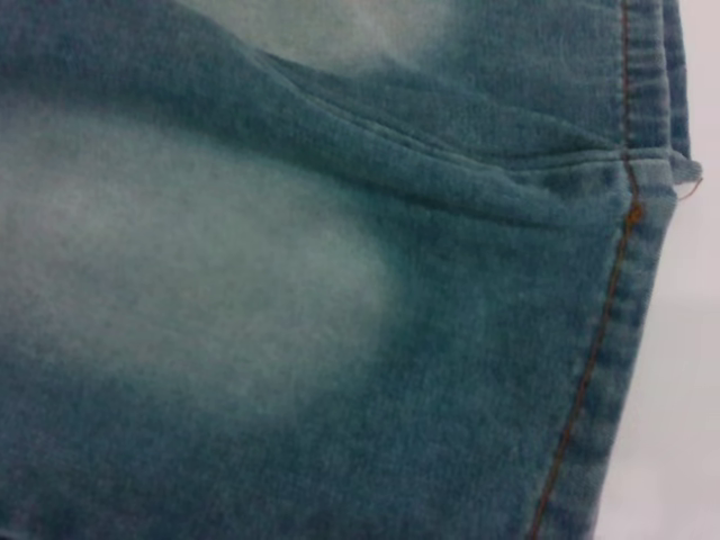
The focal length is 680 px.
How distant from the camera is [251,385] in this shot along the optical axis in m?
0.219

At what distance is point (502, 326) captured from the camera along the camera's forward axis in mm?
230

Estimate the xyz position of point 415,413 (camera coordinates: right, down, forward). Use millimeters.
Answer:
(15, 45, 218)

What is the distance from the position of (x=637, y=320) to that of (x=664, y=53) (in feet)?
0.392

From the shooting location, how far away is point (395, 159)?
0.231 meters

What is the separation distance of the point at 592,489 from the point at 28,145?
0.731 feet

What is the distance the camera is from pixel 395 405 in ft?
0.717

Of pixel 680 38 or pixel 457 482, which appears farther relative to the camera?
pixel 680 38

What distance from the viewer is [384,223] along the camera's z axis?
244mm

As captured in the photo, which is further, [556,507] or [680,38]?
[680,38]

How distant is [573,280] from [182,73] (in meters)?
0.153

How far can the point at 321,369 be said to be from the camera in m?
0.223

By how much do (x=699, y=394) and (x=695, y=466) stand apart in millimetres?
24

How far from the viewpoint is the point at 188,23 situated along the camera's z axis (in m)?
0.241

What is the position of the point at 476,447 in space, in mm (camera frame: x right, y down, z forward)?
(34, 55, 214)

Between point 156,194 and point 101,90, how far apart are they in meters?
0.041

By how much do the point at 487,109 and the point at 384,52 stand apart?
2.08 inches

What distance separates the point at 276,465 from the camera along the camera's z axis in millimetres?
209

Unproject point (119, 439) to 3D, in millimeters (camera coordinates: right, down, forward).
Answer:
(-76, 51, 211)

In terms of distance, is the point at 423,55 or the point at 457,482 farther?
the point at 423,55

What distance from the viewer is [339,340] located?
227 millimetres
